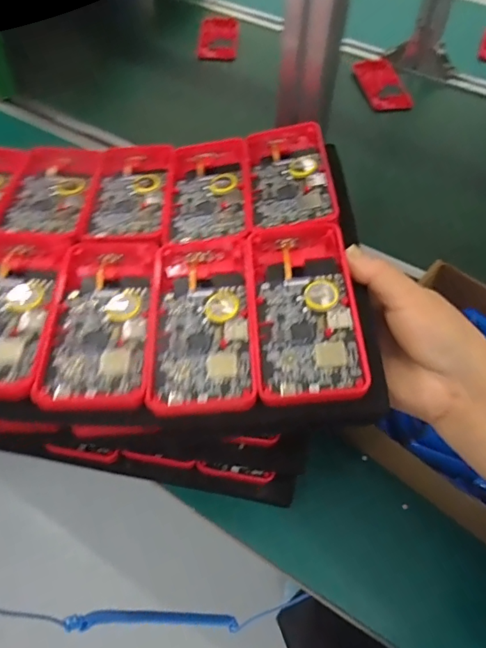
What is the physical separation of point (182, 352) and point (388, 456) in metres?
0.215

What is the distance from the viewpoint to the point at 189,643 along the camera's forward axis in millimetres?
797

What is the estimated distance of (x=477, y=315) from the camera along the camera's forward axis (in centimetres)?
44.7

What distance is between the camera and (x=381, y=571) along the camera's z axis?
1.213 ft

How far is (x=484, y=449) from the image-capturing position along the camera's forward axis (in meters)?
0.281

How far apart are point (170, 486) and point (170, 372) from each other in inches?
6.04

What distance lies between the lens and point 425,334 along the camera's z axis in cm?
29.0

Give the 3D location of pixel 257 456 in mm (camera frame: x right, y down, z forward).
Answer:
(11, 106, 383)

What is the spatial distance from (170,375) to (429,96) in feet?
2.295

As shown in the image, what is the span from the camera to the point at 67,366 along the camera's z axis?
0.277 meters

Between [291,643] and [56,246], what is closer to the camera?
[56,246]

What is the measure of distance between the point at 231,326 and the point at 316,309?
53mm

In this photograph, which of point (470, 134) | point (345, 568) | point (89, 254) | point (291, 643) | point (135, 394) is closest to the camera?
point (135, 394)

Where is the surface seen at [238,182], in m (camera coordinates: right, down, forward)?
(-0.004, -0.109, 0.372)

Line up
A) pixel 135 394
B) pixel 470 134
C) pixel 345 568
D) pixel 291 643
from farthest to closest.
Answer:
pixel 291 643 → pixel 470 134 → pixel 345 568 → pixel 135 394

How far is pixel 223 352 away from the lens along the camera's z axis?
0.284 meters

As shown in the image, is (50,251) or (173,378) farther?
(50,251)

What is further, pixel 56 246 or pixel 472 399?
pixel 56 246

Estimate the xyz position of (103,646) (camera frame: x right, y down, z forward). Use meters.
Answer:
(-0.206, 0.476, 0.710)

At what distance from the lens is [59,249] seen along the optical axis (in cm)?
33.6

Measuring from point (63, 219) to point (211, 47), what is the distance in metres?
0.581

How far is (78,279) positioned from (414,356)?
22.1 centimetres

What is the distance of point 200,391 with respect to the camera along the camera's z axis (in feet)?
0.890
